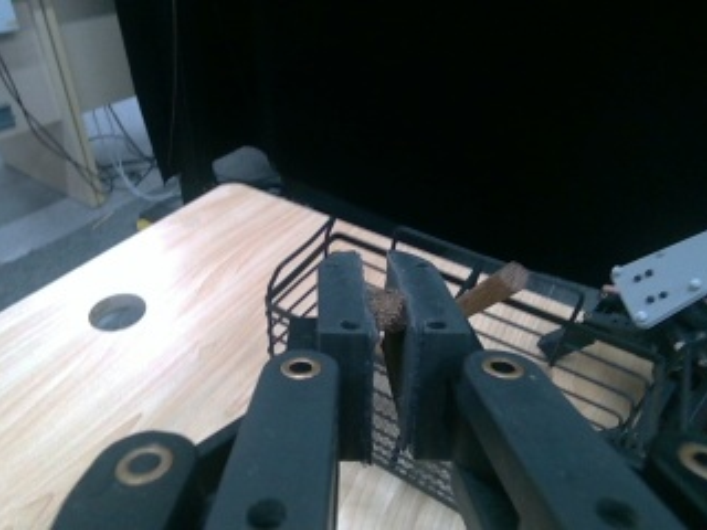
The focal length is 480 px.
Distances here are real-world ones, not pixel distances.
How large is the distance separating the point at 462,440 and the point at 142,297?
424 mm

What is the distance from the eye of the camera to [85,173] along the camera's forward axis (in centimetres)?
151.7

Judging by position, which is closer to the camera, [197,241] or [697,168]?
[197,241]

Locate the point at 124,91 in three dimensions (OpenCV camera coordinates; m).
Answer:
(-0.772, -0.585, 1.561)

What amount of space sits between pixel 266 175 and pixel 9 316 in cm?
136.0

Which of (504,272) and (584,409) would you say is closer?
(504,272)

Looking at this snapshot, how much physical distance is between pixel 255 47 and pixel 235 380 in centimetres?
131.2

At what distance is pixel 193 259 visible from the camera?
1.616 ft

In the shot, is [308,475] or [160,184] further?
[160,184]

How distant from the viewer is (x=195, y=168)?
1486mm

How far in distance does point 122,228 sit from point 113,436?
4.437ft

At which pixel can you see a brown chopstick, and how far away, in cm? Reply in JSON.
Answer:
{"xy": [392, 308], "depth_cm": 9.1}

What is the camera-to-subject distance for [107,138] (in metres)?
1.87

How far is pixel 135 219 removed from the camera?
156.6 centimetres

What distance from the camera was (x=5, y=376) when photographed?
0.36 m

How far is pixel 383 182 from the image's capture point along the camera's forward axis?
141.6cm

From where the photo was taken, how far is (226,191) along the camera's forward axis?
60.6cm

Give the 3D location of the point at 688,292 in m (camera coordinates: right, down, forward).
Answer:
(0.199, 0.016, 0.298)
